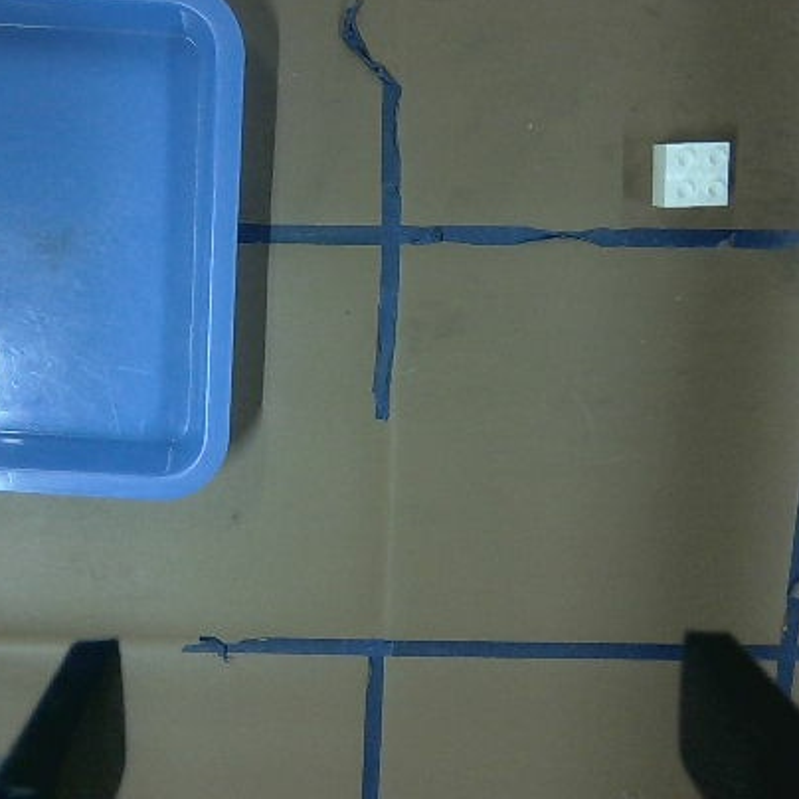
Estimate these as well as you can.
(1) Ignore everything else; how wide is the block? Roughly is fine.
Solution: 4 cm.
